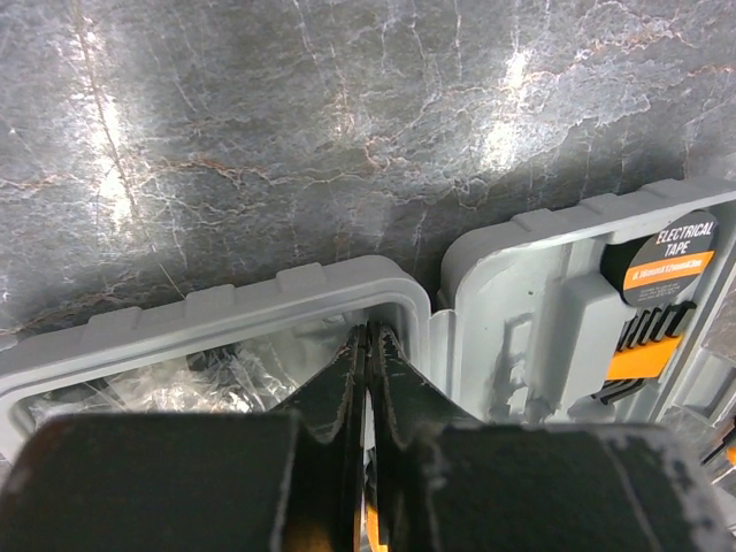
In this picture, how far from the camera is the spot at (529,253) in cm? roughly 16.0 centimetres
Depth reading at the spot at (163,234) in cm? roughly 12.1 centimetres
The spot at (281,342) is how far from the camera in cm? roughly 14.7 centimetres
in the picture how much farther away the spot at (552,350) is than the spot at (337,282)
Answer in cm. roughly 6.9 centimetres
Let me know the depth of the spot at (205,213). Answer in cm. roughly 12.2 centimetres
